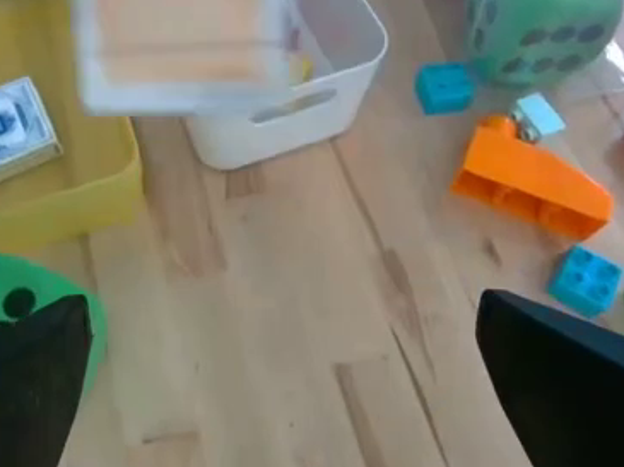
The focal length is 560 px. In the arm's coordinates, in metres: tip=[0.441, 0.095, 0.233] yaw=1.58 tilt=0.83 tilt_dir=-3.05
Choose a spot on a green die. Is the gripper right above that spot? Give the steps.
Green die: at (542, 24)
Going straight down, the gripper lands at: (300, 446)
Error right in the picture ≈ 0.153 m
Error up in the picture ≈ 0.224 m
Picture right, in the arm's axes = (cos(yaw), sin(yaw)) = (cos(1.58), sin(1.58)) = (-0.009, 1.000)
Picture up, in the arm's axes = (-sin(yaw), cos(yaw)) = (-1.000, -0.009)
Move = error right × picture right + error up × picture up = 0.153 × (-0.009, 1.000) + 0.224 × (-1.000, -0.009) = (-0.225, 0.151) m
Goal = tip + move = (0.441, 0.095) + (-0.225, 0.151) = (0.216, 0.246) m
Length of the move = √((-0.225)² + 0.151²) = 0.271 m
Lined up (within 0.02 m)? 0.271 ≥ 0.02, so no
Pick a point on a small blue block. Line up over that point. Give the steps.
Small blue block: at (583, 283)
Going straight down, the gripper lands at: (300, 446)
Error right in the picture ≈ 0.178 m
Error up in the picture ≈ 0.091 m
Picture right, in the arm's axes = (cos(yaw), sin(yaw)) = (cos(1.58), sin(1.58)) = (-0.009, 1.000)
Picture up, in the arm's axes = (-sin(yaw), cos(yaw)) = (-1.000, -0.009)
Move = error right × picture right + error up × picture up = 0.178 × (-0.009, 1.000) + 0.091 × (-1.000, -0.009) = (-0.093, 0.177) m
Goal = tip + move = (0.441, 0.095) + (-0.093, 0.177) = (0.348, 0.272) m
Length of the move = √((-0.093)² + 0.177²) = 0.200 m
Already lined up (within 0.02 m)? 0.200 ≥ 0.02, so no
